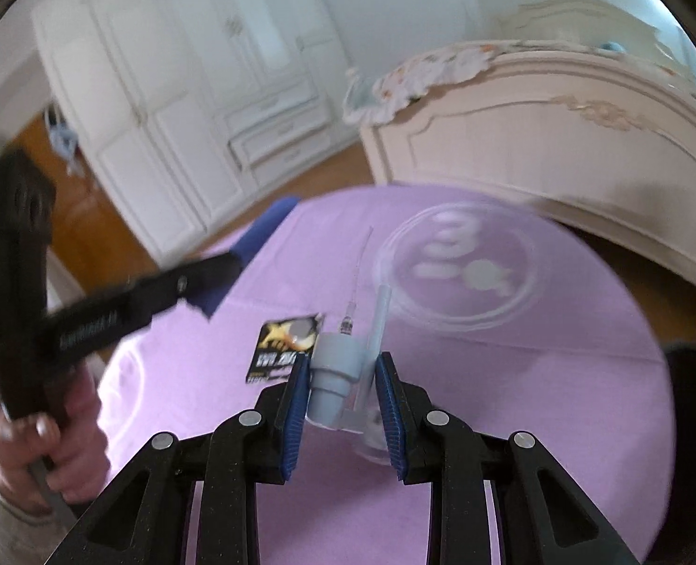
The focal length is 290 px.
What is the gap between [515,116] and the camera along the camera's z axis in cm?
66.8

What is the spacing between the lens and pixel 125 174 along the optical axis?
134.5cm

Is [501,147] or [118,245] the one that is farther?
[118,245]

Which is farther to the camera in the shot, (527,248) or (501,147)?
(501,147)

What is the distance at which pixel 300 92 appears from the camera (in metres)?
1.934

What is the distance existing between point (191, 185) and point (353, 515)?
2.065m

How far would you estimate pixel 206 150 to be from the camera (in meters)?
1.672

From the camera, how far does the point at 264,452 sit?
2.59 inches

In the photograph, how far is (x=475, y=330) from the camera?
0.189 m

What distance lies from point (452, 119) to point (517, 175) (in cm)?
29.1

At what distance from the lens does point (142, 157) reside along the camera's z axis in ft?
4.551

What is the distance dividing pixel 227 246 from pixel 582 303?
0.420 meters

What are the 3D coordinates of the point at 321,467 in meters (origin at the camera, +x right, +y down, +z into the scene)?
(-0.015, 0.113, 0.152)

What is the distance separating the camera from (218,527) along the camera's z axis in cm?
3.8

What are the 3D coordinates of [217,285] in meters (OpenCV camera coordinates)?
(-0.075, 0.001, 0.156)

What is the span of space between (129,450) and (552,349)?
1.218 ft

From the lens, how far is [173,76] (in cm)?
128.4

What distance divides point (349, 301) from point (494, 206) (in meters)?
0.182

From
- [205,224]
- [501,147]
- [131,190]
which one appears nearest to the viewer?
[501,147]

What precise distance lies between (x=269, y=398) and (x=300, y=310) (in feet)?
0.558

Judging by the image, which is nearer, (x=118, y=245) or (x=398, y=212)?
(x=398, y=212)

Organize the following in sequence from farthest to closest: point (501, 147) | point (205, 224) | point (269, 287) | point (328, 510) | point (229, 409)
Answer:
1. point (205, 224)
2. point (501, 147)
3. point (269, 287)
4. point (229, 409)
5. point (328, 510)

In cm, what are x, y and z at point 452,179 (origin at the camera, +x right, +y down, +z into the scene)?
(41.8, -41.6, 105.9)
